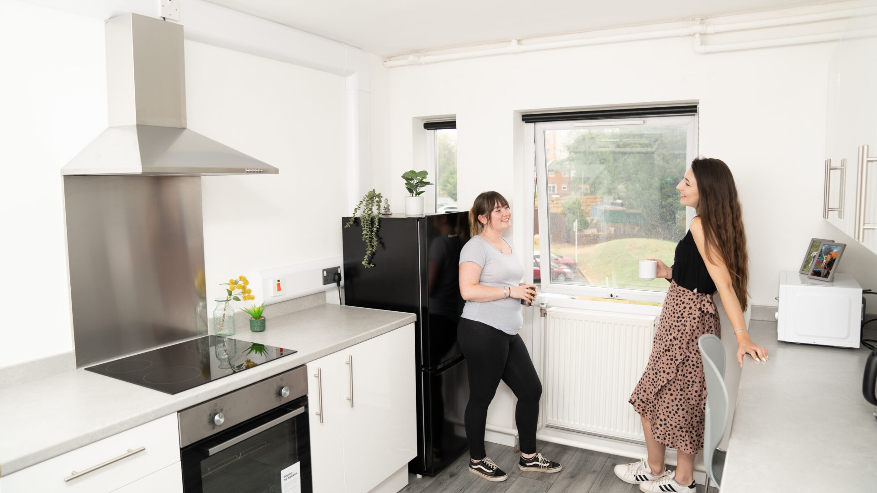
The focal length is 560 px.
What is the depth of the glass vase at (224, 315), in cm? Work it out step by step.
Edges: (223, 300), (224, 336)
True size: about 16.1 cm
Size in pixels = sqrt((224 - 223)^2 + (336 - 300)^2) = 36 px
Distance from the camera = focal length * true size / size in pixels = 560 * 16.1 / 36 = 250.4 cm
